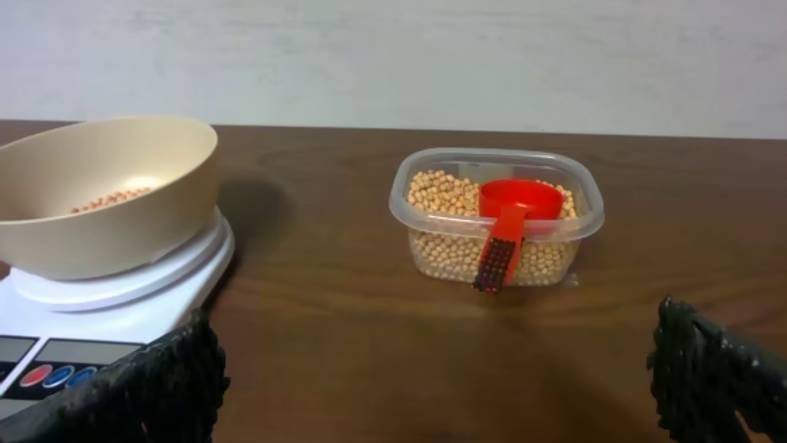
To center on the scale seen at column 78, row 322, the arm must translate left.
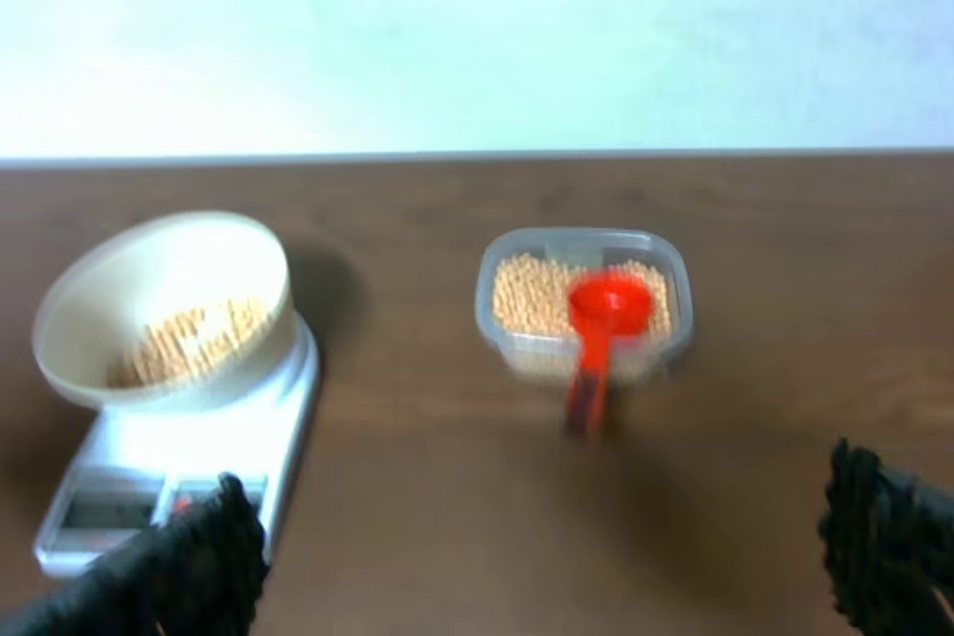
To center on the red plastic scoop seen at column 610, row 297, the arm must translate right.
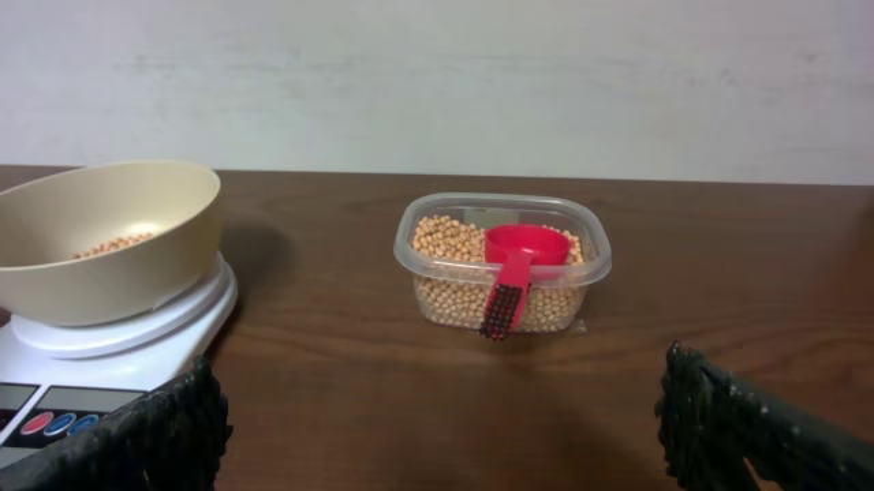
To center on the red plastic scoop seen at column 529, row 240, the arm must translate right.
